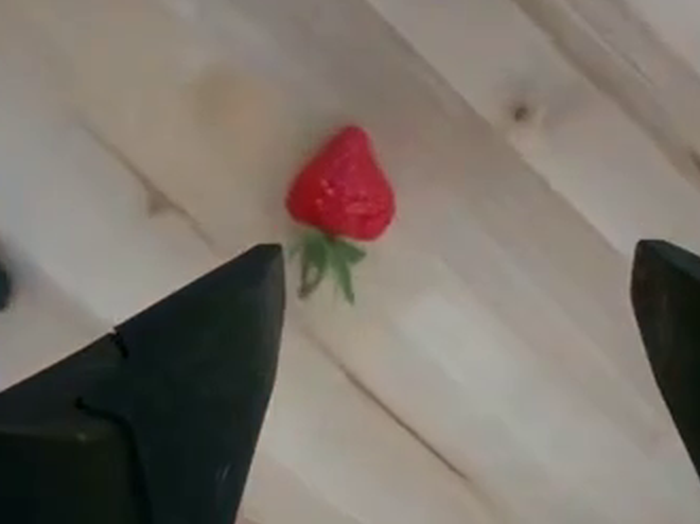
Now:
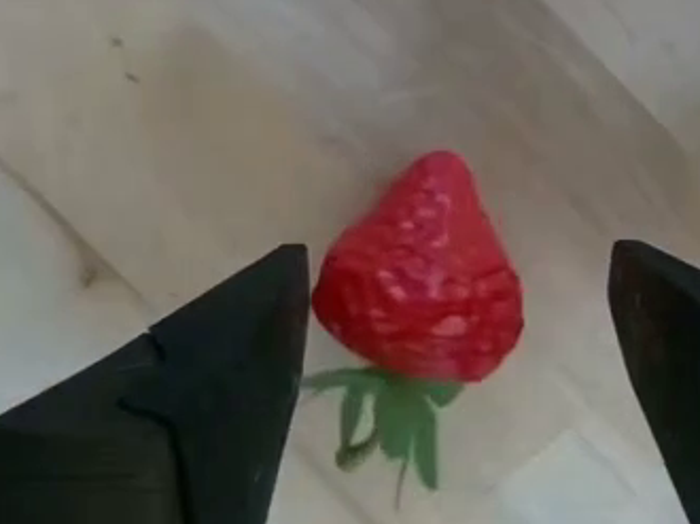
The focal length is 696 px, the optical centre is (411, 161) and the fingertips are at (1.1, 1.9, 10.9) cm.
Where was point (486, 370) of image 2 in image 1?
[376, 233]
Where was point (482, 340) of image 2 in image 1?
[373, 217]
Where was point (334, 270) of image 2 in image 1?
[307, 180]
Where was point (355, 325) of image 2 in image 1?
[308, 209]
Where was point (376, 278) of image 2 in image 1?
[319, 186]
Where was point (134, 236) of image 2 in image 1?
[186, 184]
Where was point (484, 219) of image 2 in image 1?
[380, 156]
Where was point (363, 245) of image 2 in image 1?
[314, 171]
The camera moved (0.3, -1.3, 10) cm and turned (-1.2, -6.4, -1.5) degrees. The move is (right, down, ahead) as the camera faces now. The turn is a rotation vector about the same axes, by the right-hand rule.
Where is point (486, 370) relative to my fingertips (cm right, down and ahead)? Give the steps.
In image 1: (376, 233)
Lens distortion: small
With the camera's turn undone = (376, 233) rotated by (1.2, 6.4, 1.5) degrees = (452, 218)
Disparity in y = 218 − 370 = -152 px
Pixels from centre = 218 − 161 = 57 px
Depth = (focal length × move down − pixels from centre × move ahead) / disparity = (696 × (-1.3) − 57 × 10) / (-152) = (-904.8 − 570) / (-152) = -1474.8 / (-152) = 9.7 cm
Right of the camera = (x − centre x) × depth / focal length = (486 − 411) × 9.7 / 696 = 1.0 cm
Down from the camera = (y − centre y) × depth / focal length = (370 − 161) × 9.7 / 696 = 2.9 cm
Offset = (right, down, depth) − fingertips = (1.0, 2.9, 9.7) − (1.1, 1.9, 10.9) = (-0.1, 1.0, -1.2) cm
Between the fingers? yes
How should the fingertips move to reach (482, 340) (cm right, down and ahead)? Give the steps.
In image 1: (373, 217)
Lens distortion: small
With the camera's turn undone = (373, 217) rotated by (1.2, 6.4, 1.5) degrees = (450, 202)
Disparity in y = 202 − 340 = -138 px
Pixels from centre = 202 − 161 = 41 px
Depth = (focal length × move down − pixels from centre × move ahead) / disparity = (696 × (-1.3) − 41 × 10) / (-138) = (-904.8 − 410) / (-138) = -1314.8 / (-138) = 9.5 cm
Right of the camera = (x − centre x) × depth / focal length = (482 − 411) × 9.5 / 696 = 1.0 cm
Down from the camera = (y − centre y) × depth / focal length = (340 − 161) × 9.5 / 696 = 2.4 cm
Offset = (right, down, depth) − fingertips = (1.0, 2.4, 9.5) − (1.1, 1.9, 10.9) = (-0.1, 0.5, -1.4) cm
Between the fingers? yes
